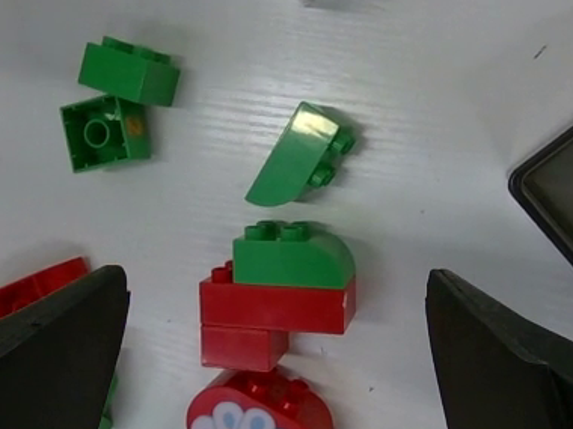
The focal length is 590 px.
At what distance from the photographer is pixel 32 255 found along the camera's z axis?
0.316 meters

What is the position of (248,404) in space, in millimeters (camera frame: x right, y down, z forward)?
(-17, 82, 257)

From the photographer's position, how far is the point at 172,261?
11.57 inches

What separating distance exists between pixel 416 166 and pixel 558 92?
64 mm

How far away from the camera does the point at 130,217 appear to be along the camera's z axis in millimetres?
297

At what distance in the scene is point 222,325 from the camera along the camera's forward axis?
0.257 m

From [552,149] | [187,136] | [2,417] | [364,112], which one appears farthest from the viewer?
[187,136]

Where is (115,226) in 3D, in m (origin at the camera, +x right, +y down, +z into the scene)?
(-0.086, 0.006, 0.300)

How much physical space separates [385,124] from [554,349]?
178 millimetres

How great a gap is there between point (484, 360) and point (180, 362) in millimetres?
222

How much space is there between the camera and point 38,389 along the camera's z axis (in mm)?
102

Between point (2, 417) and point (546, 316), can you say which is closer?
point (2, 417)

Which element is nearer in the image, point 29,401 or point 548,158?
point 29,401

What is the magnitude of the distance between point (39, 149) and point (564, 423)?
0.957ft

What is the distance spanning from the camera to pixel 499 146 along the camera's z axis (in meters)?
0.247

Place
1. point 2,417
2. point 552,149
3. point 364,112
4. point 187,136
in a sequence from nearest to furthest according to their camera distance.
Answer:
point 2,417, point 552,149, point 364,112, point 187,136

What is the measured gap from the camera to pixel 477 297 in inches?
4.72

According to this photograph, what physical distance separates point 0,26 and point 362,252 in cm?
21.8

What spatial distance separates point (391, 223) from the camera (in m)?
0.263

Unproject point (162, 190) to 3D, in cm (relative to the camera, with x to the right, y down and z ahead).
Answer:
(-6.1, -1.2, 29.1)

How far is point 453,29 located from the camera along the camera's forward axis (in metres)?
0.246

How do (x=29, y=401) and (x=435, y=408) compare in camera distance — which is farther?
(x=435, y=408)
